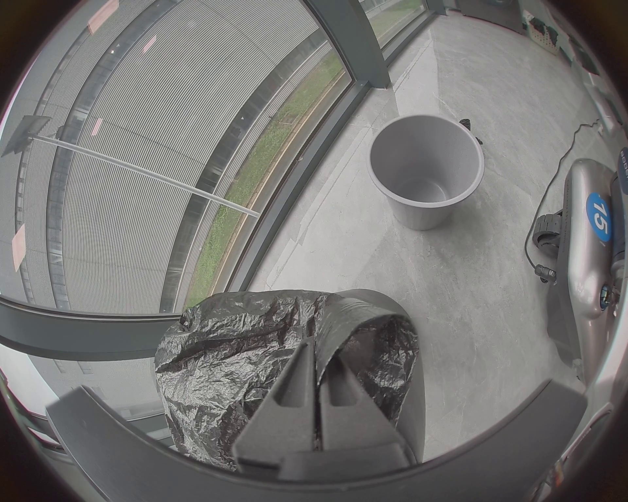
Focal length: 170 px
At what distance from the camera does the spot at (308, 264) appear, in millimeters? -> It's 597mm away.
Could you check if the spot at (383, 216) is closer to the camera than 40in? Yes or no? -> yes
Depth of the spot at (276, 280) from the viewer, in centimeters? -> Its depth is about 65.5cm.
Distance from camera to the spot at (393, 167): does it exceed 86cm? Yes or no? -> no
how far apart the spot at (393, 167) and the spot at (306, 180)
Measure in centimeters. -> Close to 35.9cm.
